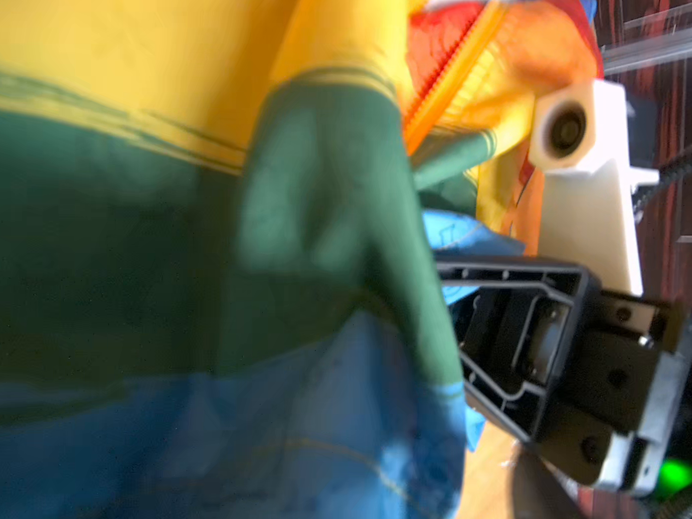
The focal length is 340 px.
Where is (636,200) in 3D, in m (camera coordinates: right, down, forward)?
(0.126, -0.024, 0.126)

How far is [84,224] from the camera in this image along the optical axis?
8.2 centimetres

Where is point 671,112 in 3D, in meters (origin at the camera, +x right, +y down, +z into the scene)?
(0.612, -0.263, 0.540)

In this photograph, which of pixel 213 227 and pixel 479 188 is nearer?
pixel 213 227

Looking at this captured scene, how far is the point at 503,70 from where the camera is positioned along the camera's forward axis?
0.15 m

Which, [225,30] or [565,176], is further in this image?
[565,176]

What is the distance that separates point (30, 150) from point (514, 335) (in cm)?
13.6

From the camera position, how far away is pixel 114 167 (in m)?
0.08

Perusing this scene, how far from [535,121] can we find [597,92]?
0.093 ft

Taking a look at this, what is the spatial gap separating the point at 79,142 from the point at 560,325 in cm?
14.0

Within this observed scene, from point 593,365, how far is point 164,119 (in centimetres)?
14.6

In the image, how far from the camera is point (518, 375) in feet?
0.38

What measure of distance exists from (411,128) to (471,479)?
0.22 m

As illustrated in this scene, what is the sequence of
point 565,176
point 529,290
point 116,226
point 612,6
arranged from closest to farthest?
point 116,226
point 529,290
point 565,176
point 612,6

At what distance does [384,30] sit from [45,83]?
0.226 feet

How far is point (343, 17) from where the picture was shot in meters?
0.09

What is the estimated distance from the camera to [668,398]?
93mm

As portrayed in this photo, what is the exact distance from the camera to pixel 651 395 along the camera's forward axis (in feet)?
0.30

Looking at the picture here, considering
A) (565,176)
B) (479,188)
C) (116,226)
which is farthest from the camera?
(479,188)

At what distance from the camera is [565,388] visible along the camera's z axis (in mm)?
113

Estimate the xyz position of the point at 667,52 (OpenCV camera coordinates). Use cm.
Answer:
(61.0, -37.2, 55.0)

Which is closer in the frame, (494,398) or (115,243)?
(115,243)

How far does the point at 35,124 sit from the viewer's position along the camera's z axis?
0.07 m
